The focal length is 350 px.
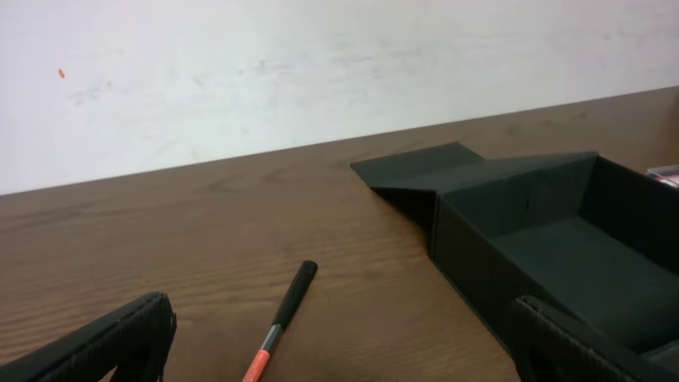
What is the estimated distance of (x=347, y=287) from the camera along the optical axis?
13.06 inches

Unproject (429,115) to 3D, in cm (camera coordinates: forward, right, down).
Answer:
(65.6, 16.5, -14.5)

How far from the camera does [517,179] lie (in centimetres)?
34.4

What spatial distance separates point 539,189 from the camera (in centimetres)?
36.2

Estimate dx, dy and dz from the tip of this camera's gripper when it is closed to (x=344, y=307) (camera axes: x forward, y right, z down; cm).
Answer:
(21.5, 0.3, 7.1)

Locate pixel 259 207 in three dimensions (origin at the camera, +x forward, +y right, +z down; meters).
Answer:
(0.459, -0.110, 0.021)

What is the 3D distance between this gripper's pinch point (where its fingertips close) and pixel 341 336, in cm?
20.8

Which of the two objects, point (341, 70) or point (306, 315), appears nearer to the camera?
point (306, 315)

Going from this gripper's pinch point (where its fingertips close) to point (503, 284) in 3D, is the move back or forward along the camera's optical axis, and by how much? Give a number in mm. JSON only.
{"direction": "forward", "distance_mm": 159}

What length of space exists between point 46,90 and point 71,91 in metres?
0.030

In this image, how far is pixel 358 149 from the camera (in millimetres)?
602

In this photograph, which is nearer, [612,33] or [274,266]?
[274,266]

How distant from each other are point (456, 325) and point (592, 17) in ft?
2.267

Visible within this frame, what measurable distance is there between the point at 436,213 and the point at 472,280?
0.068m

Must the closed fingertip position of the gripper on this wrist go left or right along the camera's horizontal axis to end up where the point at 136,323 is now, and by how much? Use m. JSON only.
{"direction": "left", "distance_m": 0.047}

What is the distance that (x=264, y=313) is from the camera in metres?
0.309

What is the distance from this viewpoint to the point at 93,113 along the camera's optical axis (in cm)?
49.9

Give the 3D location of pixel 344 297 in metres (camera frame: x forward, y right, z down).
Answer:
(0.320, 0.002, 0.099)

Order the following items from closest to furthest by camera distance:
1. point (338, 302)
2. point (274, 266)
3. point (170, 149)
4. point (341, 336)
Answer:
point (341, 336) → point (338, 302) → point (274, 266) → point (170, 149)

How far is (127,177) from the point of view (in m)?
0.556

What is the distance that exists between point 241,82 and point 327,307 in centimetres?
38.0

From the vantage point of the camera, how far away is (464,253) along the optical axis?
0.296 meters

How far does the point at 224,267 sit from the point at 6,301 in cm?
21.0

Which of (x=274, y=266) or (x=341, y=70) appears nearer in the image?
(x=274, y=266)

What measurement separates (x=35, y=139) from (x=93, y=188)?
3.93 inches

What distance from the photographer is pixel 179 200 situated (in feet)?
1.594

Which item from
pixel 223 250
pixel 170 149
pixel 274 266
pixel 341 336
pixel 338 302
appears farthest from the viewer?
pixel 170 149
